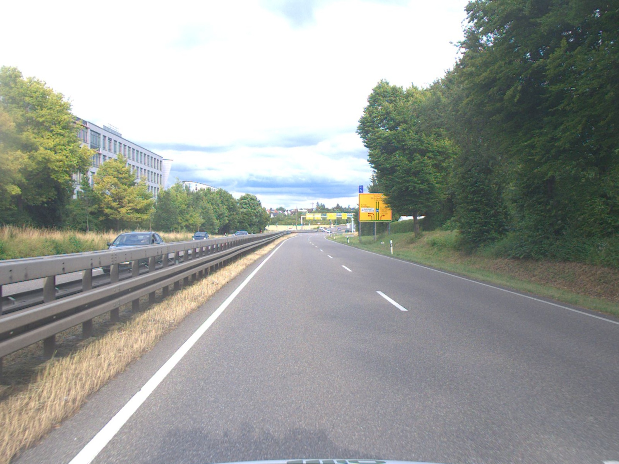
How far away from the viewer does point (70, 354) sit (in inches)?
297

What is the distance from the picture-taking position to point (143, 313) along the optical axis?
1065cm

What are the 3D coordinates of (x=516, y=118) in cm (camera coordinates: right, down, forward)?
(809, -422, 2443)

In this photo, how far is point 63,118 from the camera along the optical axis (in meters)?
49.5

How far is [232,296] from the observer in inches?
562

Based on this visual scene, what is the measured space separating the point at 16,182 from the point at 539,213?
130 ft

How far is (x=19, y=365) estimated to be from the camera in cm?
698

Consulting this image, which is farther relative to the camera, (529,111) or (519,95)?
(529,111)

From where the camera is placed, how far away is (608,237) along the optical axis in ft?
74.2

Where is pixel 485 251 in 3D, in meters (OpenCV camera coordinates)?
(9.44, 1.02, 33.61)

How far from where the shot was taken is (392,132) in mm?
51048

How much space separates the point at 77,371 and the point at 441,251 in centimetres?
3752

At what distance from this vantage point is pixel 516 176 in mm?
29606

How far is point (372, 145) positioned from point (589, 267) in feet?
107

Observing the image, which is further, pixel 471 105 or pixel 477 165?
pixel 477 165

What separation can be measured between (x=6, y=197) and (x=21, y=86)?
324 inches

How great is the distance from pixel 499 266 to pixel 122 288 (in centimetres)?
2344

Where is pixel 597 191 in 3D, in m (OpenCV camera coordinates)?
(10.69, -1.44, 23.32)

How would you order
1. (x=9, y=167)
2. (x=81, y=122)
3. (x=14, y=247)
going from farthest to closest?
(x=81, y=122)
(x=9, y=167)
(x=14, y=247)

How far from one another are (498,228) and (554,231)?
735 centimetres

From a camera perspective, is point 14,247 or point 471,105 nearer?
point 471,105

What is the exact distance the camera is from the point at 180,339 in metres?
8.70

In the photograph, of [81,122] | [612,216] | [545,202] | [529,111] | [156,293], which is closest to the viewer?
[156,293]
